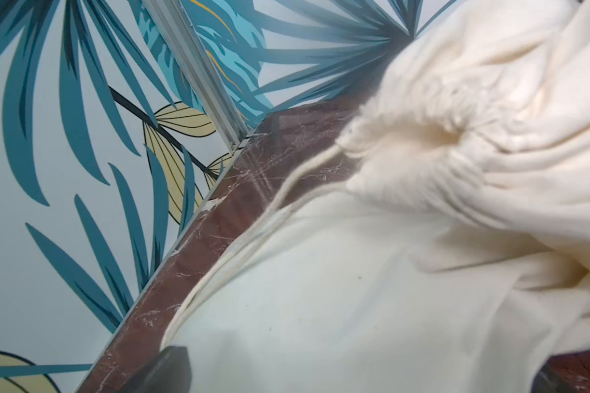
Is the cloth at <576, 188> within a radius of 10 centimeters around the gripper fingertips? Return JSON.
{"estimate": true}

